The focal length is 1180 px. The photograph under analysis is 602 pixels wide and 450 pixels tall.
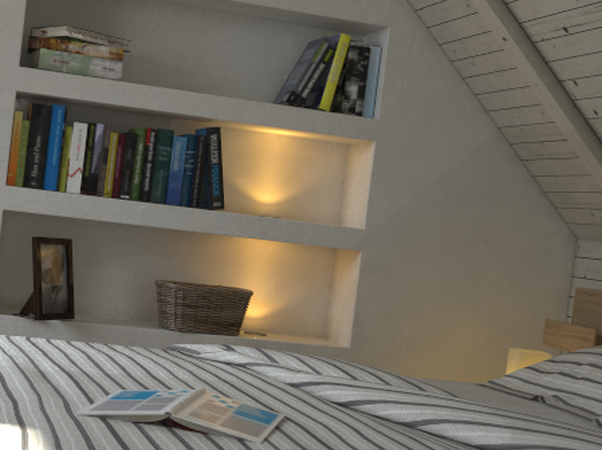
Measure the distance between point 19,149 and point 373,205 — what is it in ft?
3.37

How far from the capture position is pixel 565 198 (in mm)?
3541

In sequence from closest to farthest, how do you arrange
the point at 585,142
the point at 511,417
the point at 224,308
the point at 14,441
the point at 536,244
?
the point at 14,441 < the point at 511,417 < the point at 585,142 < the point at 224,308 < the point at 536,244

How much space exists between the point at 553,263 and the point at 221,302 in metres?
1.05

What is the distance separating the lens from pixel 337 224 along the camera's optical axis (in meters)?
3.64

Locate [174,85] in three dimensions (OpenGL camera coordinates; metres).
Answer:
(-0.37, 0.41, -3.47)

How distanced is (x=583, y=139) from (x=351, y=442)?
62.0 inches

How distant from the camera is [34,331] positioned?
3.17 metres

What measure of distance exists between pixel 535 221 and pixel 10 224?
1.57 meters

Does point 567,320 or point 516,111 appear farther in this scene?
point 567,320

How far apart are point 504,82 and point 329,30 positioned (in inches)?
23.2

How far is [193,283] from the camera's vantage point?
3.45 meters

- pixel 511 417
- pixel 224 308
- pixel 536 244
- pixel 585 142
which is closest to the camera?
pixel 511 417

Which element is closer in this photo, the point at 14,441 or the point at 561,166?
the point at 14,441

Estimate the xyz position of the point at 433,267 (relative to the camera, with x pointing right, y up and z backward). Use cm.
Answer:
(39, -13, -353)

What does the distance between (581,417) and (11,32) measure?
1747 millimetres

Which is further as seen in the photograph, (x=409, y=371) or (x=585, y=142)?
(x=409, y=371)

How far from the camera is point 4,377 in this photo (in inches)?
79.5

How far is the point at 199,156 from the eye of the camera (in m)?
3.32

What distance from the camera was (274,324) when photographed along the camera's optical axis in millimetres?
3593

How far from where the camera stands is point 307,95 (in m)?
3.42

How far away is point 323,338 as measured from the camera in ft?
12.0

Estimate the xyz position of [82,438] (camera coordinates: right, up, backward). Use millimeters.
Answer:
(-302, -296, -1604)
